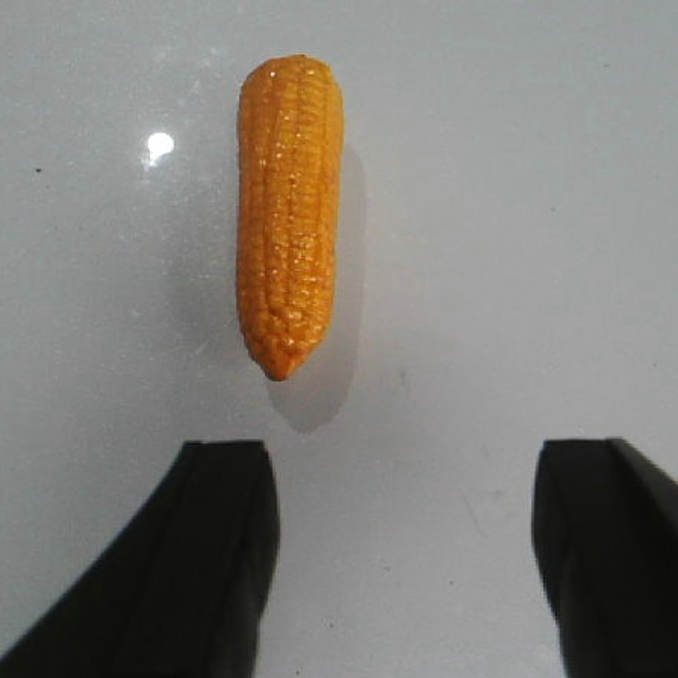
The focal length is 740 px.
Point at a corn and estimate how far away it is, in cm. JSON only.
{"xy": [289, 118], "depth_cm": 30.0}
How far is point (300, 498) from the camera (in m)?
0.29
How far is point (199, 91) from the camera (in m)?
0.35
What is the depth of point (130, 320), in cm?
31.3
